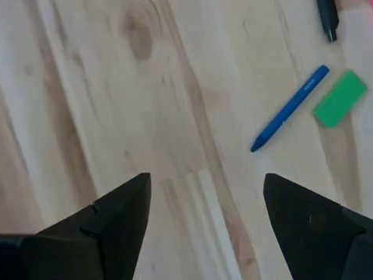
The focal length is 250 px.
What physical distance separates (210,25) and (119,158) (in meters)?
0.125

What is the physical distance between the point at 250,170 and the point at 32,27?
199 mm

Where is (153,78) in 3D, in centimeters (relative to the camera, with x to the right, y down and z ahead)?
(-2.5, -4.7, 19.5)

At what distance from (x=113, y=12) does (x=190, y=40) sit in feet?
0.205

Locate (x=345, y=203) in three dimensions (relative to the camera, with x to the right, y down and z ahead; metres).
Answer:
(0.131, 0.053, 0.204)

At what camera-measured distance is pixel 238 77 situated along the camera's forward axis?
199 millimetres

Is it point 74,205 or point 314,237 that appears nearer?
point 314,237

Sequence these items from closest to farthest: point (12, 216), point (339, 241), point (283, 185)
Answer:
point (339, 241)
point (283, 185)
point (12, 216)

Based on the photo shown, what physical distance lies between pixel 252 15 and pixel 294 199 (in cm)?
16.7

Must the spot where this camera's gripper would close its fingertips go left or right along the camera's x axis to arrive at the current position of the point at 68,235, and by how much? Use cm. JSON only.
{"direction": "left", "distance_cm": 3.9}

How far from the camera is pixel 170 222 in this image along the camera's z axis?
0.196 metres

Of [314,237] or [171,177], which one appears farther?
[171,177]

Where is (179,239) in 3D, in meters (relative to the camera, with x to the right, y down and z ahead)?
(-0.006, 0.078, 0.196)

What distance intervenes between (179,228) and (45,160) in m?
0.115

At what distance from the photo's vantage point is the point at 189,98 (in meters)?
0.197

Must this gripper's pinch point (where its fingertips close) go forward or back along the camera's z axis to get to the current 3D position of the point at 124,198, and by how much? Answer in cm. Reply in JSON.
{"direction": "back", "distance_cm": 3.0}

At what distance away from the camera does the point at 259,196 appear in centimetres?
20.0

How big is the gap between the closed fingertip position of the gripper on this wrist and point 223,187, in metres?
0.092

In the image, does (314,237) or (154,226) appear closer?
(314,237)

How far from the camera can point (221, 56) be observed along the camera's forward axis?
19.8 cm

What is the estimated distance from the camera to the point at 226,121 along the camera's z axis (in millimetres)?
198

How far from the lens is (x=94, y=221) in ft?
0.214

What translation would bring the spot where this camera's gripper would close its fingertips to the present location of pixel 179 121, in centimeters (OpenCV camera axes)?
(-1.7, -3.5, 8.7)

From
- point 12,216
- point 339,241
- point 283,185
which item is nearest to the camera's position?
point 339,241

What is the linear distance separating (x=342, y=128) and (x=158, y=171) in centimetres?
15.4

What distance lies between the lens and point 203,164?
0.197 m

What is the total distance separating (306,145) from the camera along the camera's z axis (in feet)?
0.662
